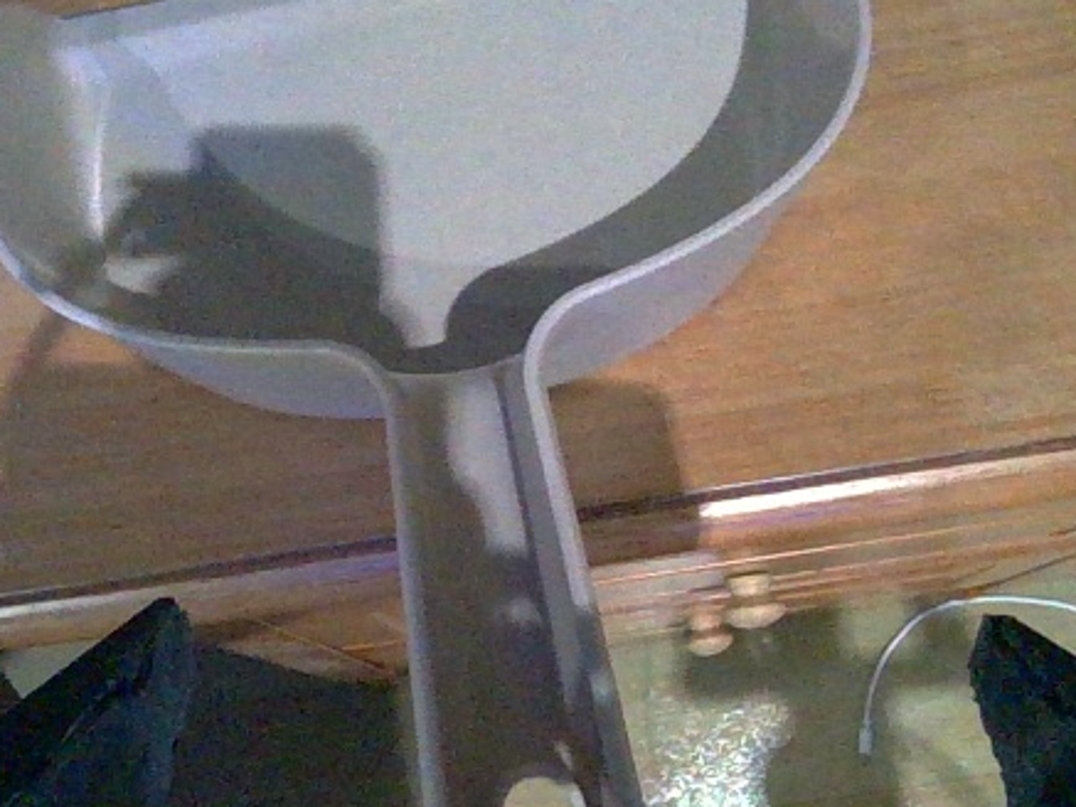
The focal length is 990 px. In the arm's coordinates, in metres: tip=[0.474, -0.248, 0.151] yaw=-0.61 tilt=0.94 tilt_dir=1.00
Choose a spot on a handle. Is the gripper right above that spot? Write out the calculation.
Handle: at (496, 643)
Spot straight below the gripper: (561, 719)
Offset right in the picture ~ -0.011 m
Offset up in the picture ~ 0.013 m
Picture right, in the arm's axes = (cos(yaw), sin(yaw)) = (cos(-0.61), sin(-0.61)) = (0.820, -0.573)
Picture up, in the arm's axes = (-sin(yaw), cos(yaw)) = (0.573, 0.820)
Move = offset right * picture right + offset up * picture up = -0.011 * (0.820, -0.573) + 0.013 * (0.573, 0.820) = (-0.002, 0.017) m
Target = tip + move = (0.474, -0.248) + (-0.002, 0.017) = (0.472, -0.231) m
Distance to move = sqrt((-0.002)**2 + 0.017**2) = 0.017 m
Lined up (within 0.02 m)? 0.017 < 0.02, so yes
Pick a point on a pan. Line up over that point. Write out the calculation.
Pan: at (446, 104)
Spot straight below the gripper: (561, 719)
Offset right in the picture ~ -0.030 m
Offset up in the picture ~ 0.180 m
Picture right, in the arm's axes = (cos(yaw), sin(yaw)) = (cos(-0.61), sin(-0.61)) = (0.820, -0.573)
Picture up, in the arm's axes = (-sin(yaw), cos(yaw)) = (0.573, 0.820)
Move = offset right * picture right + offset up * picture up = -0.030 * (0.820, -0.573) + 0.180 * (0.573, 0.820) = (0.079, 0.165) m
Target = tip + move = (0.474, -0.248) + (0.079, 0.165) = (0.553, -0.083) m
Distance to move = sqrt(0.079**2 + 0.165**2) = 0.183 m
Lined up already (within 0.02 m)? 0.183 >= 0.02, so no
